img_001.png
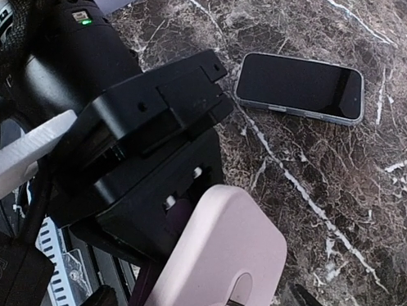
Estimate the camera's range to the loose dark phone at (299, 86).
0.301 meters
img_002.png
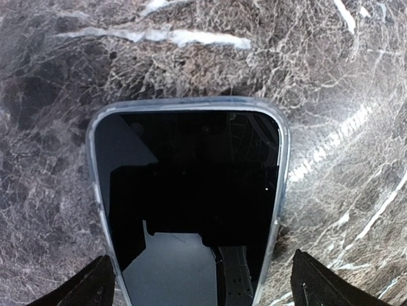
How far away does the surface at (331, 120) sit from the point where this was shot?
0.085 meters
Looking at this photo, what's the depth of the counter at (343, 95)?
0.081 meters
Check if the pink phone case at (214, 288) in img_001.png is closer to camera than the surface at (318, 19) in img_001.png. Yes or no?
yes
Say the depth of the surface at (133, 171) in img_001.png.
0.092 meters
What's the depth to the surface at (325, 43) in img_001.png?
0.325 meters
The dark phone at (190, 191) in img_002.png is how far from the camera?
0.086 meters
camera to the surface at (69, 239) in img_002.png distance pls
0.101 meters
